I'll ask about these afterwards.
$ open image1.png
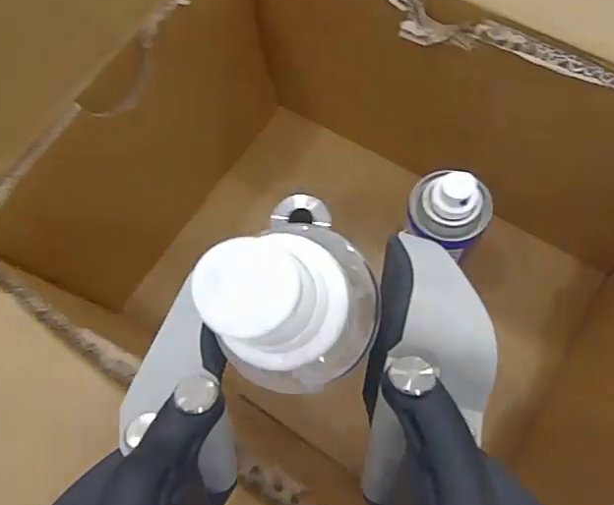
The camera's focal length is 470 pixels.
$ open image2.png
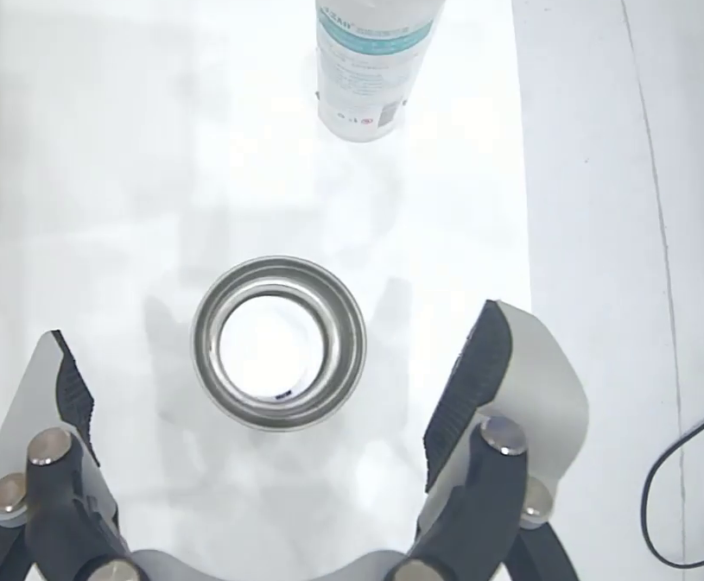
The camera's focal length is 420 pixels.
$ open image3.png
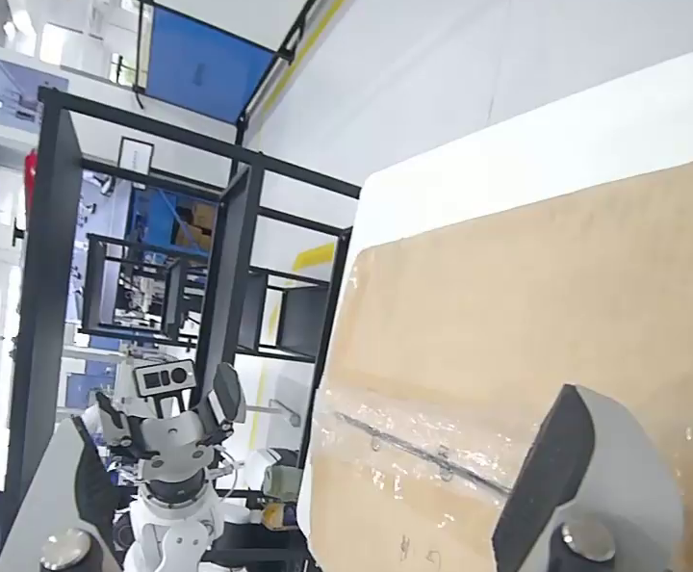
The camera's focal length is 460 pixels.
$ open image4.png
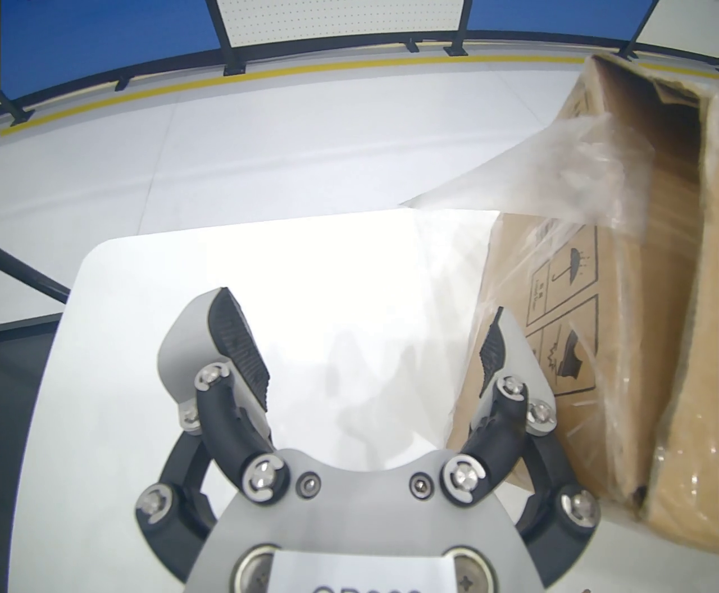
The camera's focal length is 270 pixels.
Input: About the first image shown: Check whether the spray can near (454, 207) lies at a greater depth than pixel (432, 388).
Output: Yep.
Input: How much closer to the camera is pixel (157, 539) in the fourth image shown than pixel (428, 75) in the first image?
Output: 0.216 m.
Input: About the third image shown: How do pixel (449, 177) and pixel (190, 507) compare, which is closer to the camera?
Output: Pixel (190, 507).
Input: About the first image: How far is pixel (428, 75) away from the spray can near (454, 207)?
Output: About 0.085 m.
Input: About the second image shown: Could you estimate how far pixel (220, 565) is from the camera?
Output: About 0.199 m.
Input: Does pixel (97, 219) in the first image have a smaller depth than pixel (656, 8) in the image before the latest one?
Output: Yep.
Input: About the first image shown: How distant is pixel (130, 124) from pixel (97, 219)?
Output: About 0.064 m.
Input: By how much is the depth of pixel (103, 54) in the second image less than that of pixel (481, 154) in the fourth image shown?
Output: 1.087 m.
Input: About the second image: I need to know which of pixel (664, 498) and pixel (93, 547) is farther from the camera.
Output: Pixel (664, 498).
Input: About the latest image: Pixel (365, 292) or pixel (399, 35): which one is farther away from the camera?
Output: Pixel (399, 35).
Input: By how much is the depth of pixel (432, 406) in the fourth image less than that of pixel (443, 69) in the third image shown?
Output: 1.529 m.
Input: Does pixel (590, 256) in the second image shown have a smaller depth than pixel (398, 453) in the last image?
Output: Nope.
